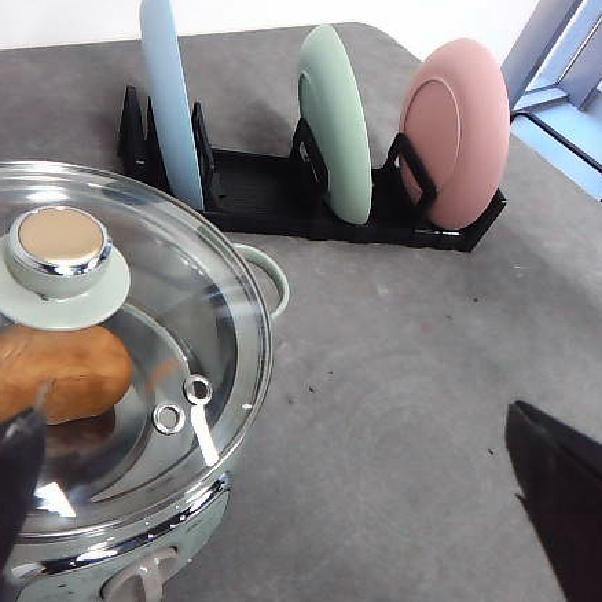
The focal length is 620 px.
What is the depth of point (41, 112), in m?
0.675
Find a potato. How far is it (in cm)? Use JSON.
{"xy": [81, 367], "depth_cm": 36.4}
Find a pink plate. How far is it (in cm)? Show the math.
Position in the image: (454, 114)
Opposite edges: (433, 52), (486, 207)
Apparent size = sqrt((486 - 433)^2 + (207 - 52)^2) = 164 px
Real size ≈ 17.7 cm
Distance = focal length * real size / apparent size = 620 * 17.7 / 164 = 66.9 cm
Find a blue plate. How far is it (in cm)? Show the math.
Position in the image: (164, 69)
Opposite edges: (151, 101), (186, 95)
Apparent size = sqrt((186 - 151)^2 + (101 - 95)^2) = 36 px
Real size ≈ 3.0 cm
Distance = focal length * real size / apparent size = 620 * 3.0 / 36 = 51.7 cm
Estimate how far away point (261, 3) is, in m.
0.963
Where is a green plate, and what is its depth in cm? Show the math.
Position in the image: (329, 99)
Opposite edges: (312, 32), (359, 222)
Apparent size = sqrt((359 - 312)^2 + (222 - 32)^2) = 196 px
Real size ≈ 19.3 cm
Distance = focal length * real size / apparent size = 620 * 19.3 / 196 = 61.1 cm
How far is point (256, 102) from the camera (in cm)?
82.9
